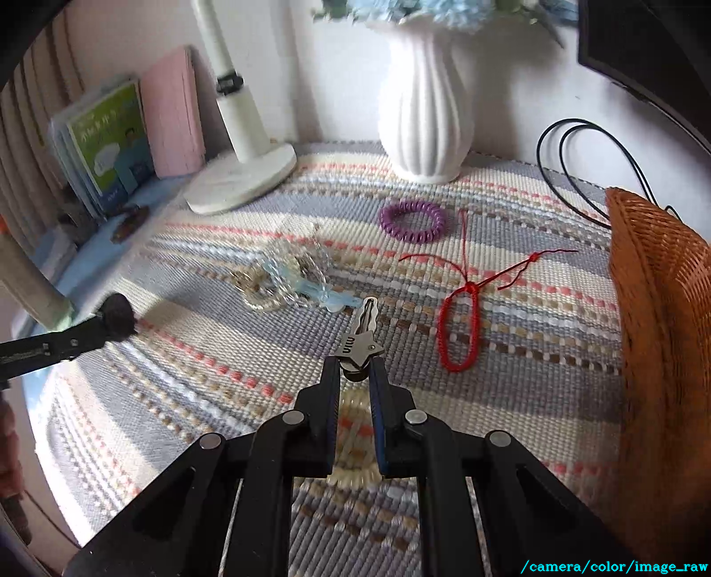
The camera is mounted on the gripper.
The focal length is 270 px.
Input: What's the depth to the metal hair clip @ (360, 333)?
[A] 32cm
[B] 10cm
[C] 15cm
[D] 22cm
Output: C
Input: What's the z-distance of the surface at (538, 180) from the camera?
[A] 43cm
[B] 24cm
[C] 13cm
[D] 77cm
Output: B
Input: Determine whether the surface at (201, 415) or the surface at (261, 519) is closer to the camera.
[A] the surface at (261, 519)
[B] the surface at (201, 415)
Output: A
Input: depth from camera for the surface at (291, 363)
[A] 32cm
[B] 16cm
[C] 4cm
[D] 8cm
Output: B
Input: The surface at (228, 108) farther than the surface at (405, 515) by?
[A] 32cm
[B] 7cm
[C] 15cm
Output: C
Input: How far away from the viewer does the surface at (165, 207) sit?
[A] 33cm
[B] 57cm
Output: A
